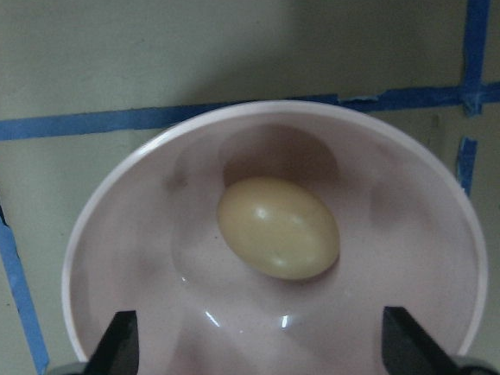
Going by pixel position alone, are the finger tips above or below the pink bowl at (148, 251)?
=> below
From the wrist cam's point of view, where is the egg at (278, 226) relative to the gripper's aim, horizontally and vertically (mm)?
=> 10 to the right, then 35 up
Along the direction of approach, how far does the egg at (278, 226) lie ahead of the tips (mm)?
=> 12
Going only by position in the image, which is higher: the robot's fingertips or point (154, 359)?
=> the robot's fingertips
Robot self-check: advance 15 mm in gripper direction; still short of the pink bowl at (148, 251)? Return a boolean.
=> true
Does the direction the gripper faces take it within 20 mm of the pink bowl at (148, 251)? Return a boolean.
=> false
